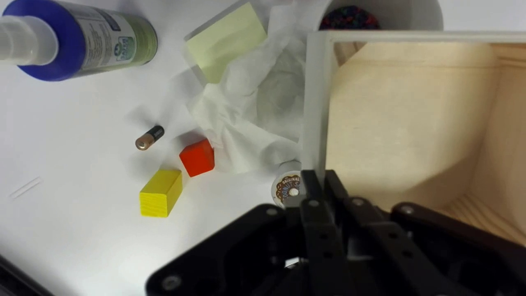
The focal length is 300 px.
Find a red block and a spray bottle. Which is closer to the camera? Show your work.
Red block: at (198, 158), depth ≈ 32.0 cm
Spray bottle: at (107, 39), depth ≈ 21.2 cm
Depths: 21.2 < 32.0
Closer: spray bottle
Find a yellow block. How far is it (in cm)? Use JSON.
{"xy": [161, 193], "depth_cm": 30.2}
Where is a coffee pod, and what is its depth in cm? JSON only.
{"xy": [285, 189], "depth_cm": 31.6}
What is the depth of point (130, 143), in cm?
34.7
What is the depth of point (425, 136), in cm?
21.9
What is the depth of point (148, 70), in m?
0.317
